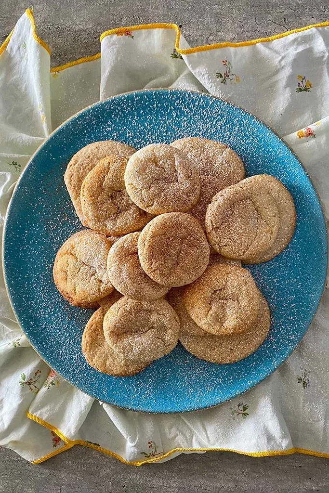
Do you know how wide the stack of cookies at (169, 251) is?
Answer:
8.3 inches
